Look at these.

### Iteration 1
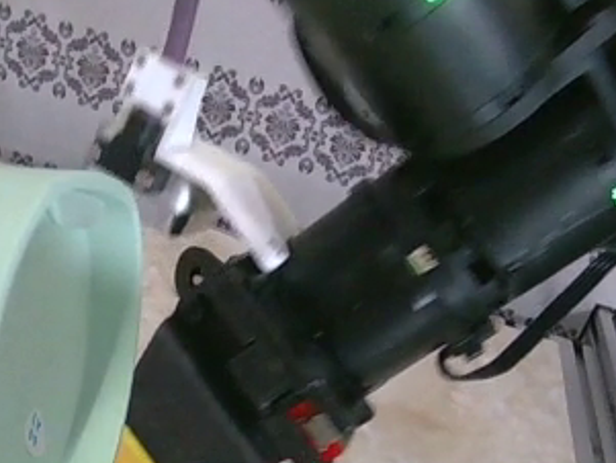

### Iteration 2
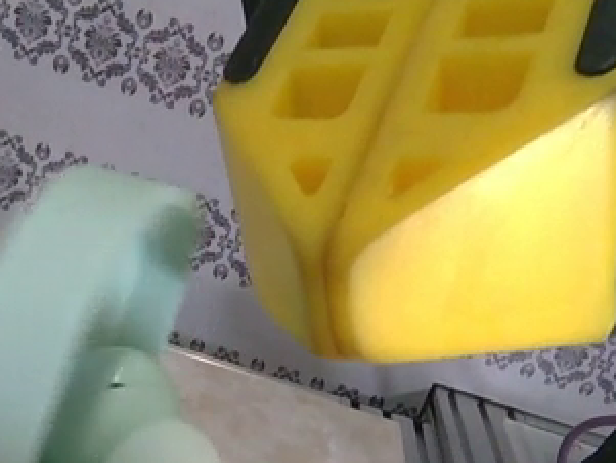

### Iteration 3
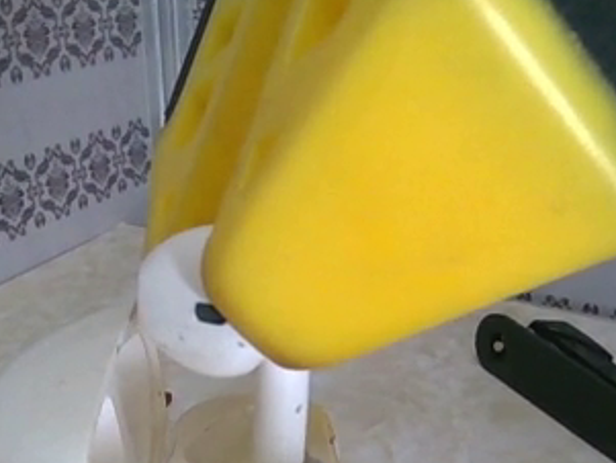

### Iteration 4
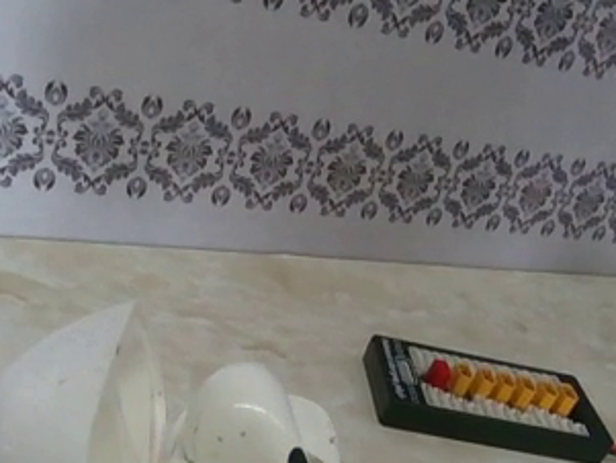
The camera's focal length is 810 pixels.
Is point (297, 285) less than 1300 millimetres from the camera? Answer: yes
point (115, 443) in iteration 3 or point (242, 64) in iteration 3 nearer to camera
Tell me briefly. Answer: Point (115, 443) in iteration 3.
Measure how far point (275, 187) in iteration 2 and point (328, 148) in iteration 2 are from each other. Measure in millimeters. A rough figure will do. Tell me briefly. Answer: approx 8 millimetres
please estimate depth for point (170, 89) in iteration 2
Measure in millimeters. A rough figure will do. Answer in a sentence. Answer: I'd say 678 millimetres.
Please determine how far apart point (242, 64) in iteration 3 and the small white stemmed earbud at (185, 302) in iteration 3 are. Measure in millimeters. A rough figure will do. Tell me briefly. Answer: Around 32 millimetres.
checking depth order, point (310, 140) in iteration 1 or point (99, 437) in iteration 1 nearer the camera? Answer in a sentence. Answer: Pretty sure it's point (99, 437) in iteration 1.
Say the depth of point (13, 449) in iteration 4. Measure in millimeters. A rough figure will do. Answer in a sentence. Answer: It's about 65 millimetres away.
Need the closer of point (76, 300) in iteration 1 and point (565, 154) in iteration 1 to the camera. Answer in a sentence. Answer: I'd say point (76, 300) in iteration 1.
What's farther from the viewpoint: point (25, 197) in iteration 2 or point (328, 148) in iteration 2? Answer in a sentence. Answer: My answer is point (25, 197) in iteration 2.
